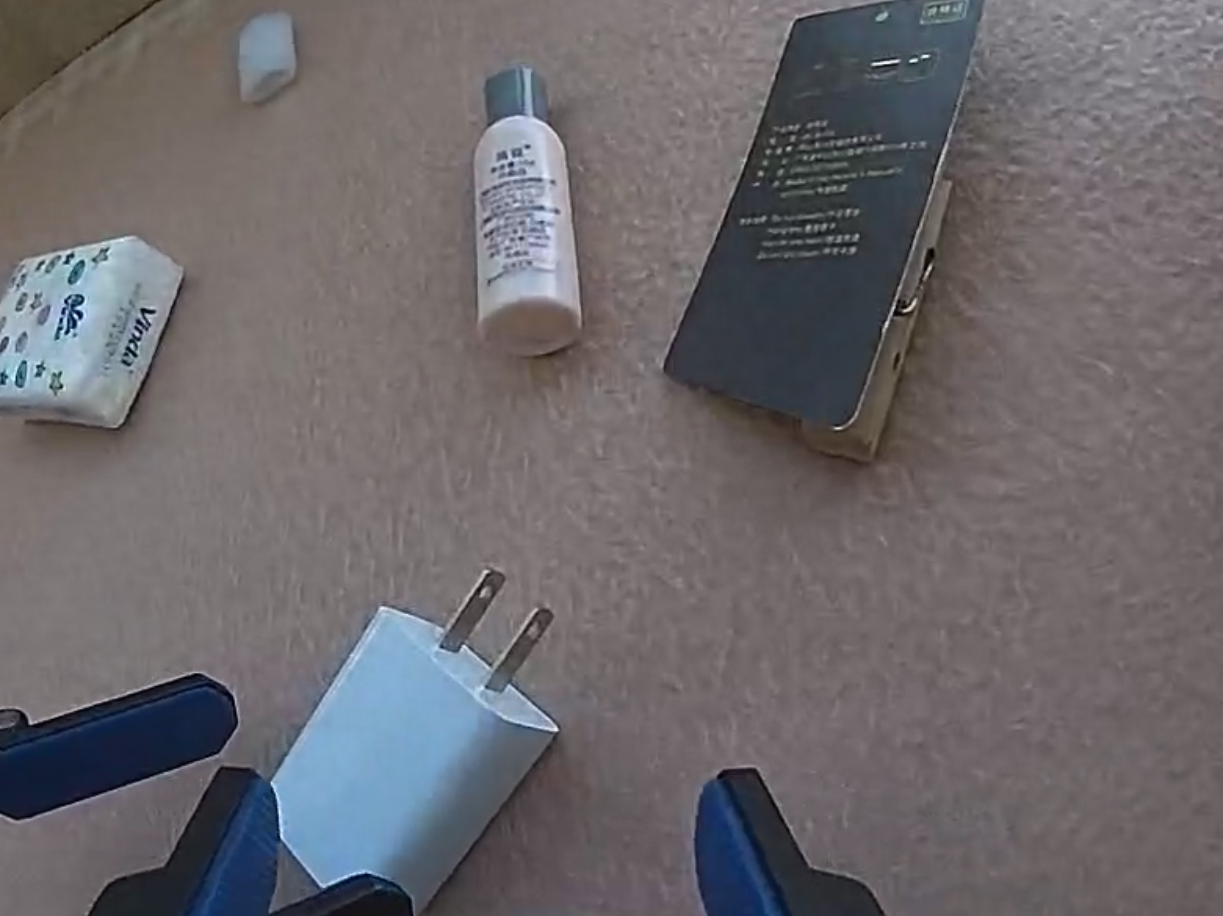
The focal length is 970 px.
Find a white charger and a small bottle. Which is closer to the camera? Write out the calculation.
White charger: pixel (420, 736), depth ≈ 15.9 cm
Small bottle: pixel (525, 191), depth ≈ 18.9 cm
Depths: 15.9 < 18.9
Answer: white charger
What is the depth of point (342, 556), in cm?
21.0
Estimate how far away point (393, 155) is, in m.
0.242
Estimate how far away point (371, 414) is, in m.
0.218
